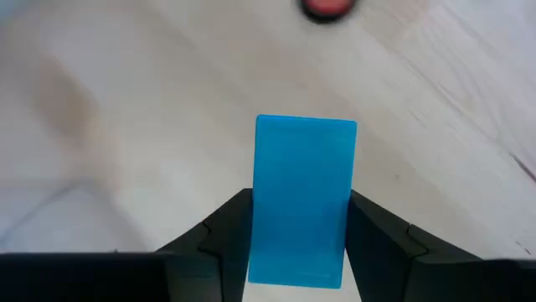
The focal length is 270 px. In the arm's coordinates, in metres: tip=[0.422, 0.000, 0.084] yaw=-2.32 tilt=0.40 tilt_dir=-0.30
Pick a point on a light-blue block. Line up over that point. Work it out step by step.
Light-blue block: at (304, 145)
Going straight down, the gripper lands at: (295, 200)
Gap right in the image ≈ 0.004 m
Gap up in the image ≈ 0.022 m
Image right, in the arm's axes = (cos(yaw), sin(yaw)) = (cos(-2.32), sin(-2.32)) = (-0.681, -0.732)
Image up, in the arm's axes = (-sin(yaw), cos(yaw)) = (0.732, -0.681)
Move = gap right × image right + gap up × image up = 0.004 × (-0.681, -0.732) + 0.022 × (0.732, -0.681) = (0.013, -0.018) m
Goal = tip + move = (0.422, 0.000) + (0.013, -0.018) = (0.435, -0.018) m
Length of the move = √(0.013² + (-0.018)²) = 0.022 m
Lined up before the move (within 0.02 m)? 0.022 ≥ 0.02, so no
